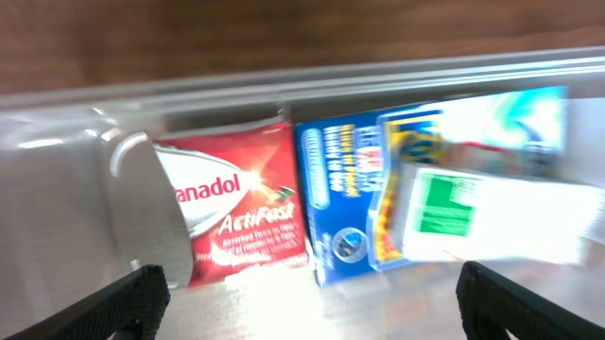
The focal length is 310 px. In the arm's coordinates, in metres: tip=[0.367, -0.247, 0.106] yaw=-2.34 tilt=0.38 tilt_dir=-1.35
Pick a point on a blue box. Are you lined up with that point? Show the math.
Blue box: at (354, 146)
Spot straight below the gripper: (275, 217)
Error right in the picture ≈ 0.044 m
Error up in the picture ≈ 0.036 m
Picture right, in the arm's axes = (cos(yaw), sin(yaw)) = (cos(-2.34), sin(-2.34)) = (-0.696, -0.718)
Picture up, in the arm's axes = (-sin(yaw), cos(yaw)) = (0.718, -0.696)
Move = error right × picture right + error up × picture up = 0.044 × (-0.696, -0.718) + 0.036 × (0.718, -0.696) = (-0.005, -0.057) m
New position = tip + move = (0.367, -0.247) + (-0.005, -0.057) = (0.362, -0.304) m
Length of the move = √((-0.005)² + (-0.057)²) = 0.057 m
Lined up (within 0.02 m)? 0.057 ≥ 0.02, so no
